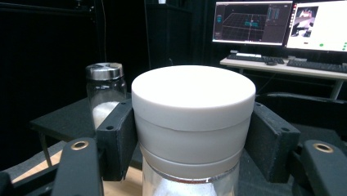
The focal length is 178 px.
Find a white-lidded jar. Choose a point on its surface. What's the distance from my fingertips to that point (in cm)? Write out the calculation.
Where the fingertips would meet: at (187, 111), depth ≈ 11.2 cm
White-lidded jar: at (192, 122), depth ≈ 6.2 cm
Ahead = object depth - fingertip depth = 6.2 - 11.2 = -5.0 cm
Right of the fingertips ≈ -0.2 cm
Down from the fingertips ≈ 0.0 cm
Total distance = sqrt(ahead^2 + right^2 + down^2) = sqrt((-5.0)^2 + (-0.2)^2 + 0.0^2) = 5.0 cm
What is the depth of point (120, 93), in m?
0.268
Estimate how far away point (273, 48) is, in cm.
165.5
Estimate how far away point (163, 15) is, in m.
1.536
